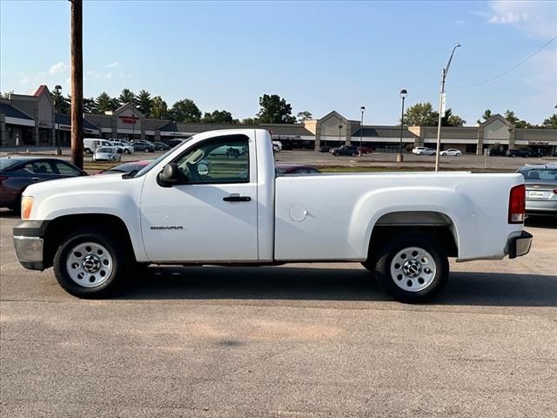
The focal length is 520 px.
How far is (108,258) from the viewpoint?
6.12 meters

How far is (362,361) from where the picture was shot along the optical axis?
4.36 meters

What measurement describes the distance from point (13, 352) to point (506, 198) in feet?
17.2

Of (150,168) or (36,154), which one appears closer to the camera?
(150,168)

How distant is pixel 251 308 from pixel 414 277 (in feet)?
6.28

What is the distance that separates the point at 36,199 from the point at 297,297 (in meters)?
3.31

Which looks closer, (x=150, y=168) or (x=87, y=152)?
(x=150, y=168)

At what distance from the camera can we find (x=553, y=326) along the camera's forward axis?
5340mm

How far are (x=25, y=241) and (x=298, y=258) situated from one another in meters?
3.19

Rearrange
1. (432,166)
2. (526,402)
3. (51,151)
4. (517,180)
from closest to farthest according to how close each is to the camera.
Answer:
(526,402) → (517,180) → (432,166) → (51,151)

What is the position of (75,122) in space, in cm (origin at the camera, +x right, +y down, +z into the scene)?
(-601, -256, 1540)

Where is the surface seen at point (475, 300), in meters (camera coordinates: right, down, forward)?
(2.36, 1.10, 6.22)

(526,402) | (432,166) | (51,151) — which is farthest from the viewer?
(51,151)

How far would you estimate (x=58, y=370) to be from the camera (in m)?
4.20

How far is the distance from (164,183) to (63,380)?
253 cm

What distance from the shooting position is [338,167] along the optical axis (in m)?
41.9

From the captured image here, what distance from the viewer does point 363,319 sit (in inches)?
216

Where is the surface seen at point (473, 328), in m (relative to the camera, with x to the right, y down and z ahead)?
(1.95, 1.20, 5.20)

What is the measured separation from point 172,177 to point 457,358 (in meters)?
3.44

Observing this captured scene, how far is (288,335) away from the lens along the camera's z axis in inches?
196

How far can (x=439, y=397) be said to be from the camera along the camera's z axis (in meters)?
3.72

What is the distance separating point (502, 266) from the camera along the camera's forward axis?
832cm

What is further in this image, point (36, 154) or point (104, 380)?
point (36, 154)
